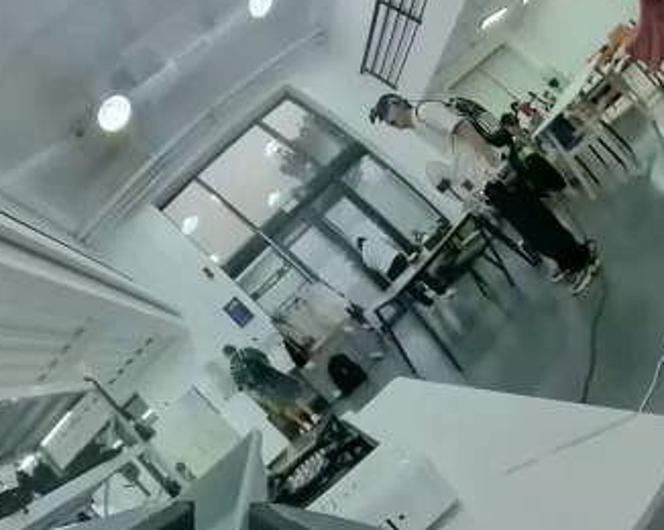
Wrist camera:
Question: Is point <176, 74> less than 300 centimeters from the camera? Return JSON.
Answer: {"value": false}

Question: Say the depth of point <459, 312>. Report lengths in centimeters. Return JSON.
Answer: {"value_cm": 327.0}

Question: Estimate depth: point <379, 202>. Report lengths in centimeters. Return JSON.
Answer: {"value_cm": 569.0}

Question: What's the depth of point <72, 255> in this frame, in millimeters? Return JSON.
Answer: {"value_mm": 1893}

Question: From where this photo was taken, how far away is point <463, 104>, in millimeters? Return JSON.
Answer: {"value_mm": 2019}

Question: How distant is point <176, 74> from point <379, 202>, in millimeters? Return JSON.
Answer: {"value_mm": 3940}

